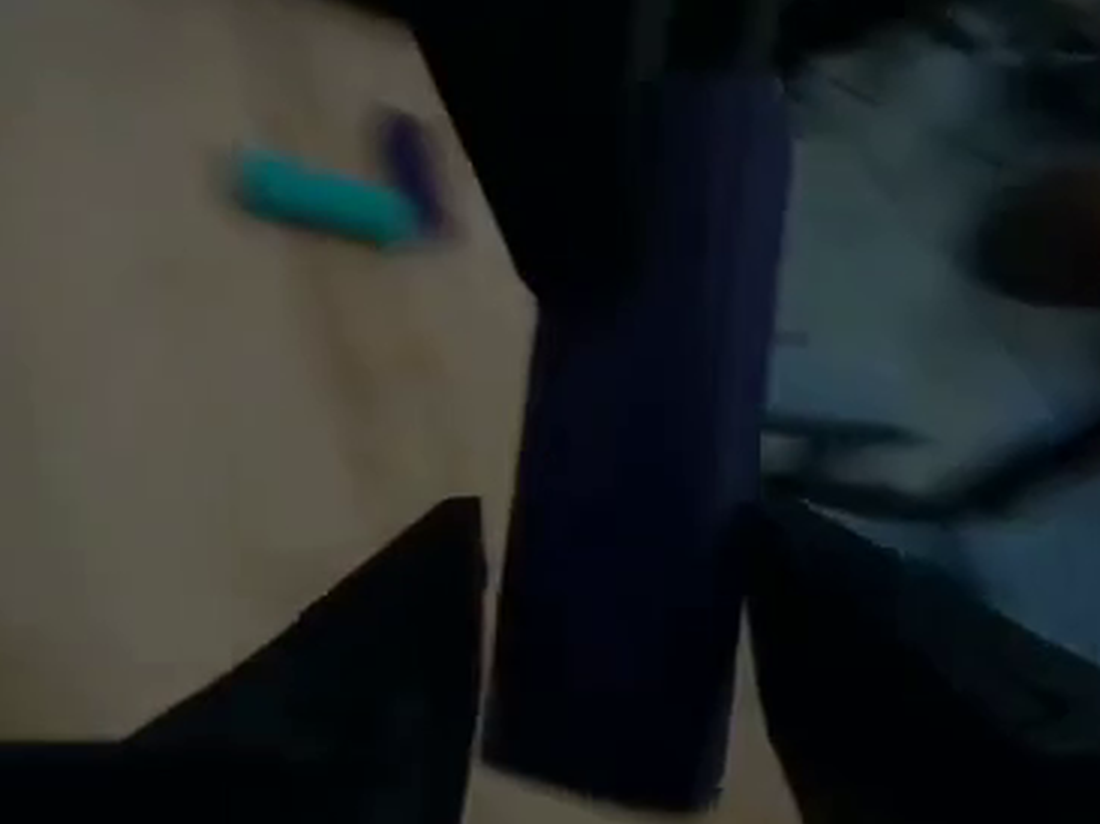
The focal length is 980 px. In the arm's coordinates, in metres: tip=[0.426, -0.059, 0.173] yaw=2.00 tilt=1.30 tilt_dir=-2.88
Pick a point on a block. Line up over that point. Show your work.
Block: at (638, 440)
Going straight down, the gripper lands at: (616, 545)
Error right in the picture ≈ -0.005 m, ignoring height (the point only appears right of the landing spot because of the viewpoint)
Error up in the picture ≈ 0.002 m
Picture right, in the arm's axes = (cos(yaw), sin(yaw)) = (cos(2.00), sin(2.00)) = (-0.416, 0.909)
Picture up, in the arm's axes = (-sin(yaw), cos(yaw)) = (-0.909, -0.416)
Move = error right * picture right + error up * picture up = -0.005 * (-0.416, 0.909) + 0.002 * (-0.909, -0.416) = (0.000, -0.005) m
Target = tip + move = (0.426, -0.059) + (0.000, -0.005) = (0.426, -0.064) m
Distance to move = sqrt(0.000^2 + (-0.005)^2) = 0.005 m
Lined up to begin with (within 0.02 m)? 0.005 < 0.02, so yes
